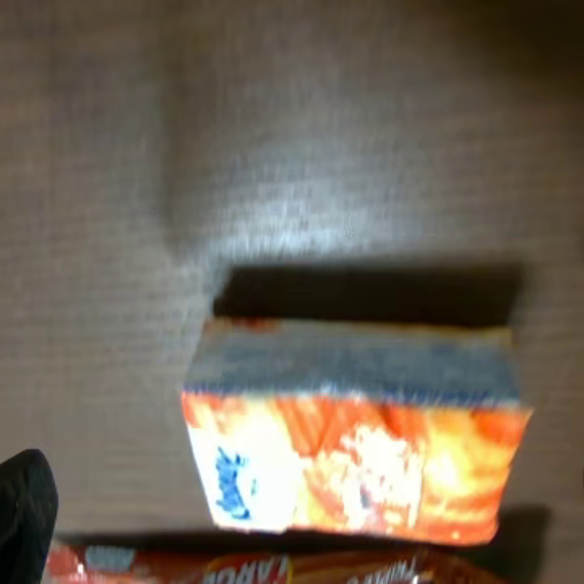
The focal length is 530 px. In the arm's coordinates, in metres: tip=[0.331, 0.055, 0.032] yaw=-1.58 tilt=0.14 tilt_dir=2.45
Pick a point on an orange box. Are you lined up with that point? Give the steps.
Orange box: pixel (351, 438)
Where the gripper would land: (313, 419)
Error right in the image ≈ 0.008 m
Error up in the image ≈ -0.004 m
Image right, in the arm's axes = (cos(yaw), sin(yaw)) = (cos(-1.58), sin(-1.58)) = (-0.009, -1.000)
Image up, in the arm's axes = (-sin(yaw), cos(yaw)) = (1.000, -0.009)
Move = error right × image right + error up × image up = 0.008 × (-0.009, -1.000) + (-0.004) × (1.000, -0.009) = (-0.004, -0.008) m
Goal = tip + move = (0.331, 0.055) + (-0.004, -0.008) = (0.327, 0.047) m
Length of the move = √((-0.004)² + (-0.008)²) = 0.009 m
Lined up (within 0.02 m)? 0.009 < 0.02, so yes
